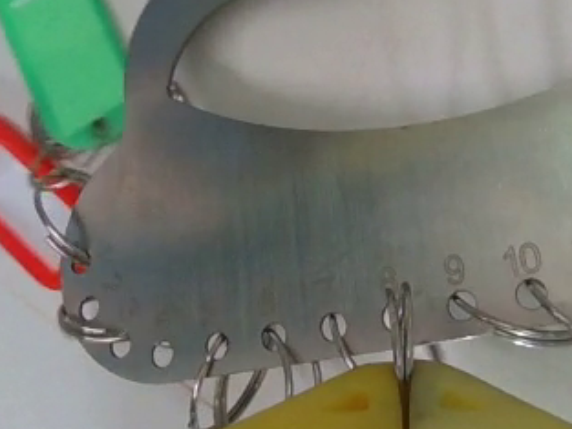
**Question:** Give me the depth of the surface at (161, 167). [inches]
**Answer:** Roughly 5.3 inches from the viewpoint.

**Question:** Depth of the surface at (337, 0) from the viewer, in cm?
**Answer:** Maybe 13.1 centimeters.

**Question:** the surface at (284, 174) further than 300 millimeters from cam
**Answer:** No

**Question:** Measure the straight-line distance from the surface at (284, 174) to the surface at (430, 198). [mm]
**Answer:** Straight line: 26 millimeters.

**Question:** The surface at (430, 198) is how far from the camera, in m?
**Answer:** Looks like 0.113 meters.

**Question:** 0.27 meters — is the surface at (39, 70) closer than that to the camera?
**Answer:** Yes

